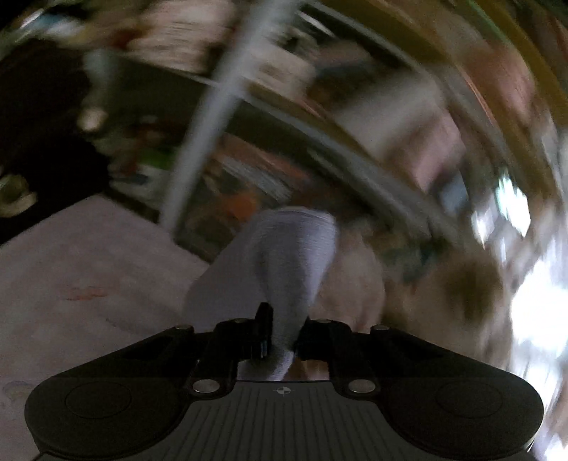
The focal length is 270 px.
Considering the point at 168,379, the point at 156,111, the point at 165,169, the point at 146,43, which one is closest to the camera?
the point at 168,379

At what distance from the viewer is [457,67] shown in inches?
14.80

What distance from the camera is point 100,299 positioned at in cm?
28.5

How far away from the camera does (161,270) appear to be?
0.40 meters

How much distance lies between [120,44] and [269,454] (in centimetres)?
72.2

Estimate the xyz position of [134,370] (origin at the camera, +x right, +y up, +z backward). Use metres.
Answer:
(-0.043, -0.036, -0.060)

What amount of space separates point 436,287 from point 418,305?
0.209ft

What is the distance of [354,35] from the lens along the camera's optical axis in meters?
0.41

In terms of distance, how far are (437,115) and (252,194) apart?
0.41 metres

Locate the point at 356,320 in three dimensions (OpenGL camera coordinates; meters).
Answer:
(0.145, -0.154, -0.506)

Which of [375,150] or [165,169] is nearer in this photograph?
[375,150]

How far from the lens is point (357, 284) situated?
0.48m

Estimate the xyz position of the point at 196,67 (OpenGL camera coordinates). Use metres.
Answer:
(-0.166, 0.333, -0.398)

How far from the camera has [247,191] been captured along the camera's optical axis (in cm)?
47.0

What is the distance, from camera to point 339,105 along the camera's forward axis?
0.48 meters

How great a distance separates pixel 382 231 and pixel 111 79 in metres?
0.86

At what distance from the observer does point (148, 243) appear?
44.3 cm

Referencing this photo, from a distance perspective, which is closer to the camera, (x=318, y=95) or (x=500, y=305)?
(x=500, y=305)

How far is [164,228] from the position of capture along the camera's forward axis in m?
0.51

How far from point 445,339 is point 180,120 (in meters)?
0.83

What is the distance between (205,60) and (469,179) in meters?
0.62

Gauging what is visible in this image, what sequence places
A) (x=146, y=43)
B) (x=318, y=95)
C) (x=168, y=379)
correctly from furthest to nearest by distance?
1. (x=318, y=95)
2. (x=146, y=43)
3. (x=168, y=379)

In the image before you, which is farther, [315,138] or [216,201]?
[315,138]
